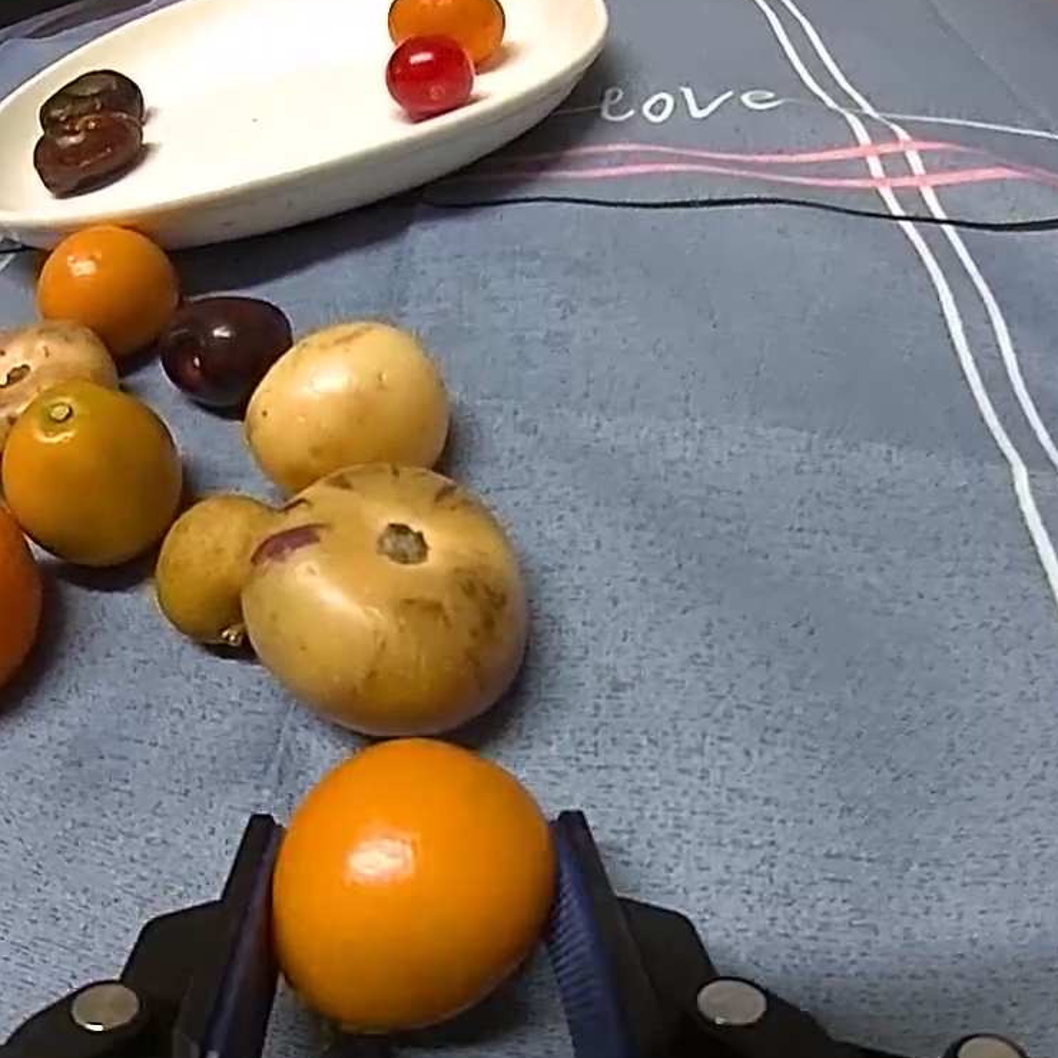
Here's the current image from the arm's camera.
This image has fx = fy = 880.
Tell me the width of the small orange fruit seen at (x=414, y=868) in the real world. (Unit: mm) Roughly is fine. -> 32mm
How much distance separates the camera from the small orange fruit seen at (x=414, y=868), in mm? Roughly is fine. -> 97mm
Tell me the distance from the camera to the blue cloth seen at (x=1050, y=634). (Unit: mm) Roughly is fine. -> 133mm
Can you tell how far the white oval dish seen at (x=278, y=125) is from the camera, in mm? Roughly is fine. -> 291mm
How far does the small orange fruit seen at (x=414, y=868) sit from the blue cloth seen at (x=1050, y=634), in mm? Roughly is fine. -> 125mm
